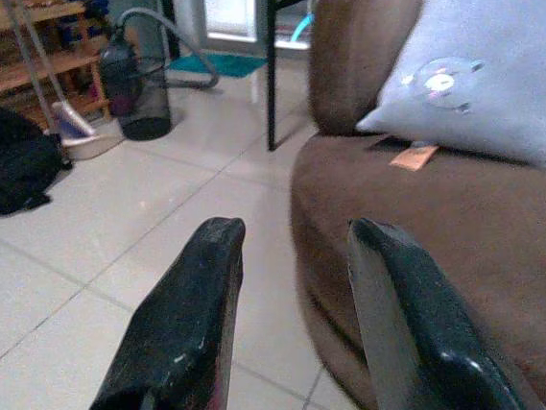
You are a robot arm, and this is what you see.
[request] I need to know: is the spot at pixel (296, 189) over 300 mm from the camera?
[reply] yes
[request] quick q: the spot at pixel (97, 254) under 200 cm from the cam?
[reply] yes
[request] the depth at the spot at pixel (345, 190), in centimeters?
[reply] roughly 54.0 cm
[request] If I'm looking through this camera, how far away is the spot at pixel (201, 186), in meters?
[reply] roughly 1.221 m
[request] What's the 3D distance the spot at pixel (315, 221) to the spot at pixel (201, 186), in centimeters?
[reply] roughly 73.5 cm
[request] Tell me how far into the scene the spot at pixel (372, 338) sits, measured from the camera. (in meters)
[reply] roughly 0.088 m
